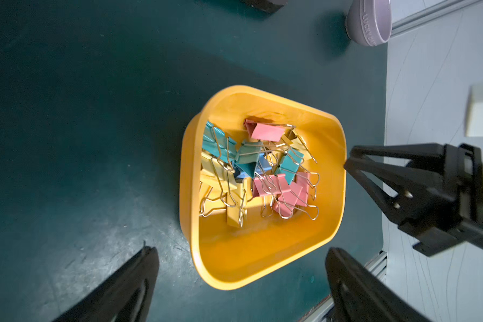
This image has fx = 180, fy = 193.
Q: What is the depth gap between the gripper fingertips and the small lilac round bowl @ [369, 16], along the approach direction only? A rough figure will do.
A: 35 cm
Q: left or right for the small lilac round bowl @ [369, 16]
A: right
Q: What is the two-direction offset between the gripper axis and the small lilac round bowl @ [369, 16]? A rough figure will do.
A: right 24 cm, then up 16 cm
